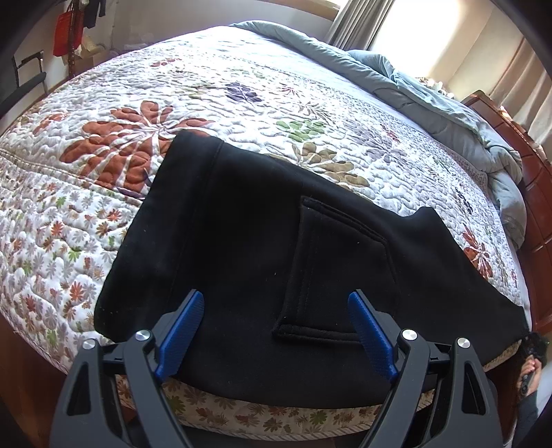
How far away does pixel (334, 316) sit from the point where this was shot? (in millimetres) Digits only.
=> 125
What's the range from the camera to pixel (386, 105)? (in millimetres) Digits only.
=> 702
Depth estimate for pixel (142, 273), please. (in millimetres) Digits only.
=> 98
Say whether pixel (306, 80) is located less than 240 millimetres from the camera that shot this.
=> No.
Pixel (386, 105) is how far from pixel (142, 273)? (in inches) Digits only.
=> 39.6
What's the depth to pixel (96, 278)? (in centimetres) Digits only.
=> 10.4
